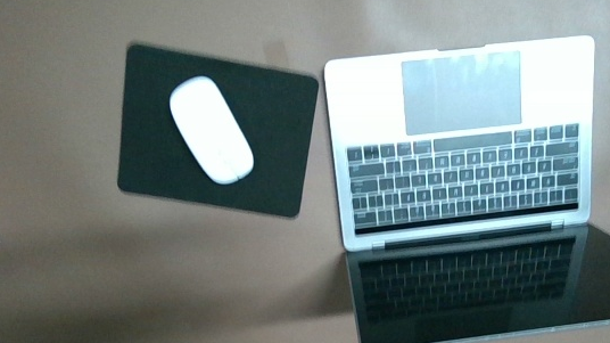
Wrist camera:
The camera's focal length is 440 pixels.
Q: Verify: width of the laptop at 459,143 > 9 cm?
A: Yes
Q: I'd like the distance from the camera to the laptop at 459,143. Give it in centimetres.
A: 50.3
